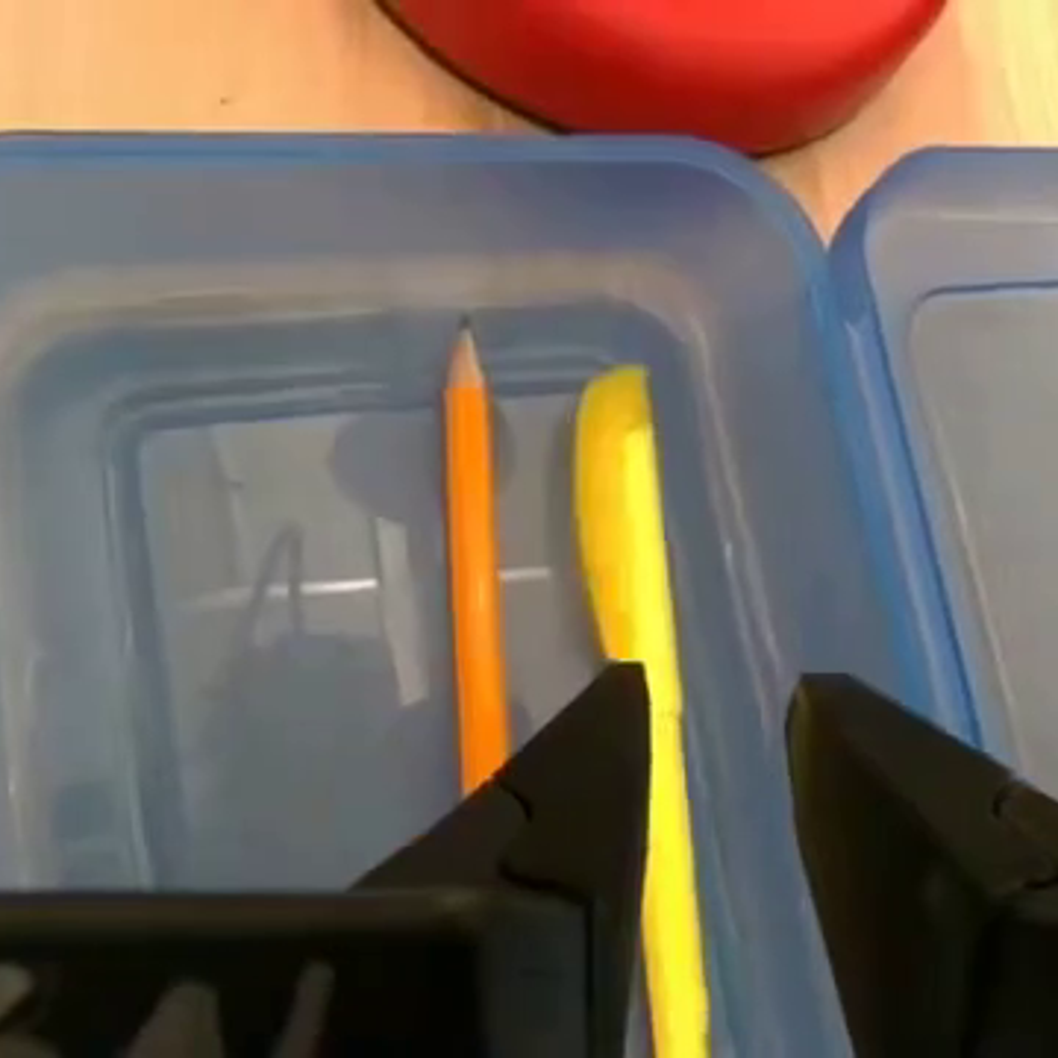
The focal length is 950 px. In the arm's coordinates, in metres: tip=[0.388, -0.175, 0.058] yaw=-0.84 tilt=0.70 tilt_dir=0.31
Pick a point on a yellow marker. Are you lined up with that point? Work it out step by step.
Yellow marker: at (633, 589)
Spot straight below the gripper: (571, 728)
Gap right in the picture ≈ 0.007 m
Gap up in the picture ≈ 0.023 m
Picture right, in the arm's axes = (cos(yaw), sin(yaw)) = (cos(-0.84), sin(-0.84)) = (0.667, -0.745)
Picture up, in the arm's axes = (-sin(yaw), cos(yaw)) = (0.745, 0.667)
Move = gap right * picture right + gap up * picture up = 0.007 * (0.667, -0.745) + 0.023 * (0.745, 0.667) = (0.022, 0.010) m
Target = tip + move = (0.388, -0.175) + (0.022, 0.010) = (0.410, -0.165) m
Distance to move = sqrt(0.022^2 + 0.010^2) = 0.024 m
Lined up (within 0.02 m)? 0.024 >= 0.02, so no
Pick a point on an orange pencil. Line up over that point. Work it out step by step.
Orange pencil: at (471, 559)
Spot straight below the gripper: (571, 728)
Gap right in the picture ≈ -0.020 m
Gap up in the picture ≈ 0.027 m
Picture right, in the arm's axes = (cos(yaw), sin(yaw)) = (cos(-0.84), sin(-0.84)) = (0.667, -0.745)
Picture up, in the arm's axes = (-sin(yaw), cos(yaw)) = (0.745, 0.667)
Move = gap right * picture right + gap up * picture up = -0.020 * (0.667, -0.745) + 0.027 * (0.745, 0.667) = (0.007, 0.033) m
Target = tip + move = (0.388, -0.175) + (0.007, 0.033) = (0.395, -0.142) m
Distance to move = sqrt(0.007^2 + 0.033^2) = 0.034 m
Lined up already (within 0.02 m)? 0.034 >= 0.02, so no
